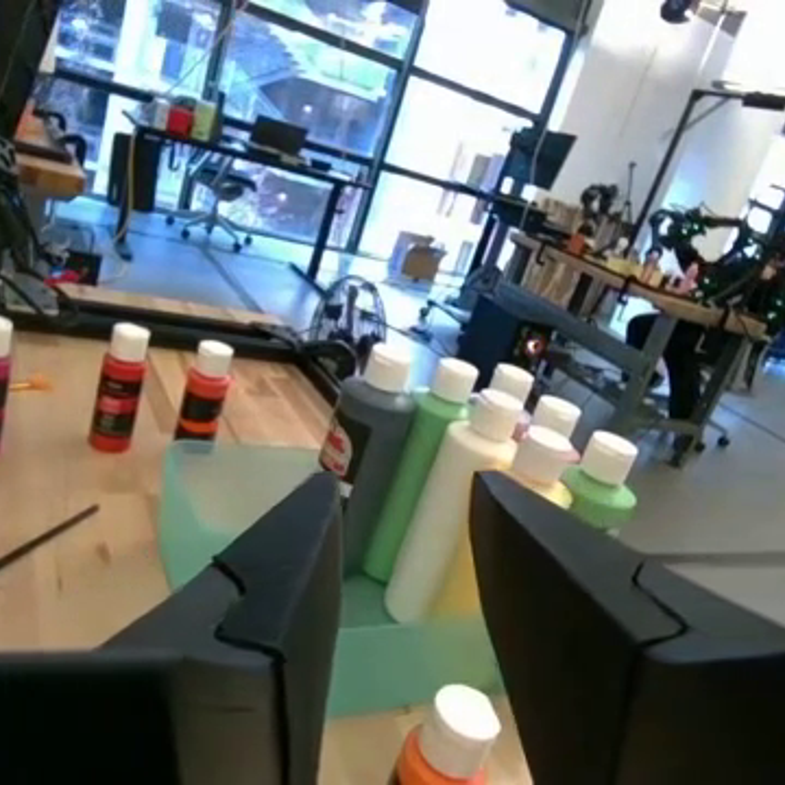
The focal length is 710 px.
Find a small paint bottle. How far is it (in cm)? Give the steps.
Position in the image: (123, 367)
Opposite edges: (107, 452), (132, 323)
Span in the image = sqrt((132 - 107)^2 + (452 - 323)^2) = 131 px
Real span: about 10.4 cm
Depth = focal length * real span / span in the image = 710 * 10.4 / 131 = 56.4 cm
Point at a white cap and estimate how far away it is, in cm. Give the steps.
Position in the image: (461, 727)
Opposite edges: (428, 718), (489, 747)
Span in the image = sqrt((489 - 428)^2 + (747 - 718)^2) = 68 px
Real span: about 2.4 cm
Depth = focal length * real span / span in the image = 710 * 2.4 / 68 = 25.1 cm
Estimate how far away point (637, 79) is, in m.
4.927
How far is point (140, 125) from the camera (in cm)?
405.7
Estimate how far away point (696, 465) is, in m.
3.697
